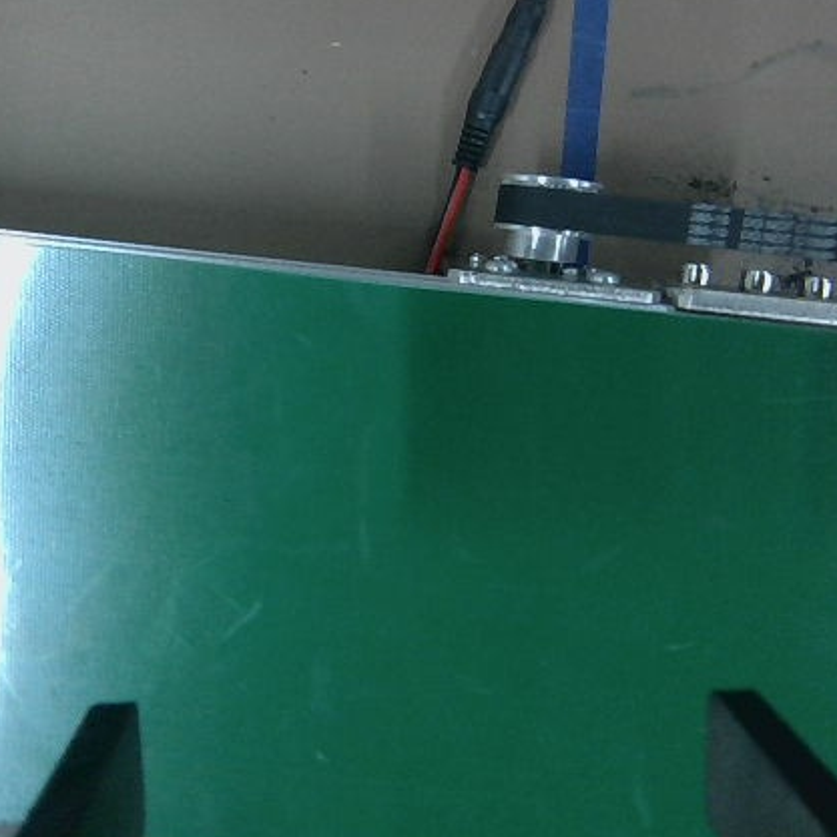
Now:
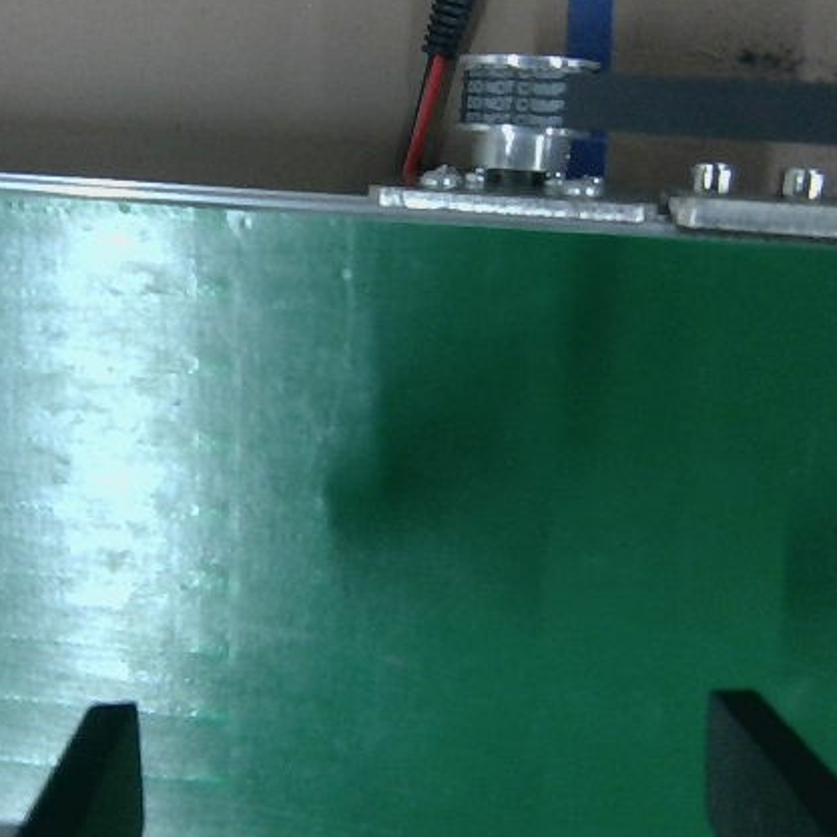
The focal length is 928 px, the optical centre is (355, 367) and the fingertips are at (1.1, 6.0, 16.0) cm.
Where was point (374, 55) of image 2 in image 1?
[409, 163]
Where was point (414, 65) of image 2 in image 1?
[443, 174]
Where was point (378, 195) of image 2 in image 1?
[457, 276]
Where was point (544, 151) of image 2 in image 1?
[561, 247]
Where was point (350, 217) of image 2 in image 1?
[419, 289]
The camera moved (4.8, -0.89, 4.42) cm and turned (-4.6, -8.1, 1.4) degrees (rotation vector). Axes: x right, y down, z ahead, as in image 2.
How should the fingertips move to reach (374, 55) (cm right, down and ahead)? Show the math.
Match in image 1: (409, 163)
Lens distortion: small
With the camera's turn undone = (409, 163) rotated by (4.6, 8.1, -1.4) degrees = (539, 76)
Parallax in x = 539 − 374 = 165 px
Pixels from centre = 539 − 355 = 184 px
Depth = (focal length × move right − pixels from centre × move ahead) / parallax = (928 × 4.8 − 184 × 4.42) / 165 = (4454.4 − 813.28) / 165 = 3641.12 / 165 = 22.1 cm
Right of the camera = (x − centre x) × depth / focal length = (374 − 355) × 22.1 / 928 = 0.5 cm
Down from the camera = (y − centre y) × depth / focal length = (55 − 367) × 22.1 / 928 = -7.4 cm
From the fingertips = (right, down, depth) − fingertips = (0.5, -7.4, 22.1) − (1.1, 6.0, 16.0) = (-0.6, -13.4, 6.1) cm
Would closing now pinch that exact spot? no
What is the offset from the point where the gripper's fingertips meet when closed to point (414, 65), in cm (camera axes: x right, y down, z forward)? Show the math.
Match in image 1: (443, 174)
Lens distortion: small
With the camera's turn undone = (443, 174) rotated by (4.6, 8.1, -1.4) degrees = (575, 85)
Parallax in x = 575 − 414 = 161 px
Pixels from centre = 575 − 355 = 220 px
Depth = (focal length × move right − pixels from centre × move ahead) / parallax = (928 × 4.8 − 220 × 4.42) / 161 = (4454.4 − 972.4) / 161 = 3482 / 161 = 21.6 cm
Right of the camera = (x − centre x) × depth / focal length = (414 − 355) × 21.6 / 928 = 1.4 cm
Down from the camera = (y − centre y) × depth / focal length = (65 − 367) × 21.6 / 928 = -7.0 cm
From the fingertips = (right, down, depth) − fingertips = (1.4, -7.0, 21.6) − (1.1, 6.0, 16.0) = (0.3, -13.0, 5.6) cm
Would closing now pinch that exact spot? no
